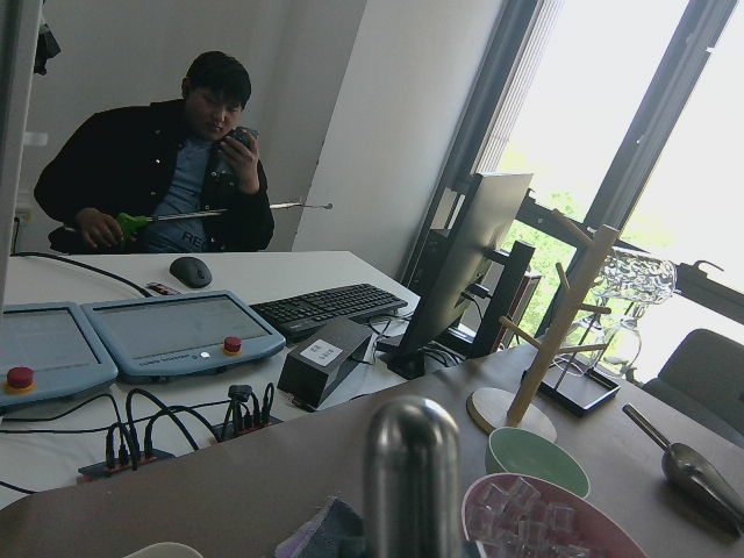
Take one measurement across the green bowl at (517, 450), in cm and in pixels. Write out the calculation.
Real size ≈ 13.0 cm
Edges: (487, 447), (584, 471)
Apparent size = √((584 − 487)² + (471 − 447)²) = 100 px
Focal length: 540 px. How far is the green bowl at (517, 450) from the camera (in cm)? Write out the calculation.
Distance = focal length × real size / apparent size = 540 × 13.0 / 100 = 70.2 cm
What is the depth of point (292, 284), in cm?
134.3
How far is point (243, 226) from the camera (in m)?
1.71
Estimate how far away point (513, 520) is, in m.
0.55
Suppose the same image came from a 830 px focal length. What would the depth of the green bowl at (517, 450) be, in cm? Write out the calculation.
Distance = focal length × real size / apparent size = 830 × 13.0 / 100 = 107.9 cm
